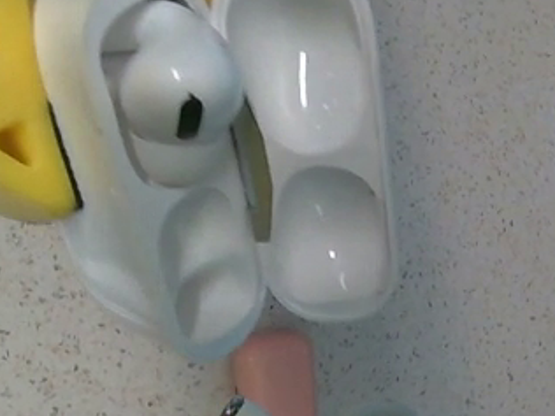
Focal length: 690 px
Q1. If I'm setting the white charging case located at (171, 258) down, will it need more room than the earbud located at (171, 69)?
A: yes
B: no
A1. A

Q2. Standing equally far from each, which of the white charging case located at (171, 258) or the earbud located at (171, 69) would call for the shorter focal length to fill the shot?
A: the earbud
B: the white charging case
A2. B

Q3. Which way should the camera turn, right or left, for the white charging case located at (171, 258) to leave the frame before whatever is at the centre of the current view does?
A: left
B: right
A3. B

